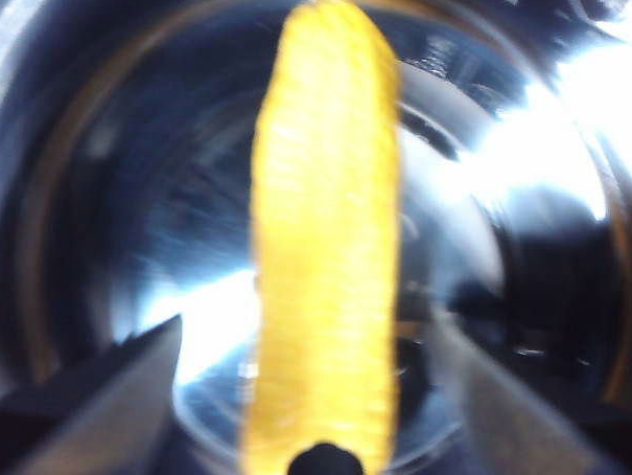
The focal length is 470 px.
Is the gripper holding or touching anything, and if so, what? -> It seems to be holding or touching a long yellow object that looks like an ear of corn.
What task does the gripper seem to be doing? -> Moving corn into or out of a shiny metal pot
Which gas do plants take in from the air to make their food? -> Carbon dioxide
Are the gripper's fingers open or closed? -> The fingers are apart, with a yellow object between them.
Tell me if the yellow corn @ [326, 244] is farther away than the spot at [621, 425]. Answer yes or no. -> yes
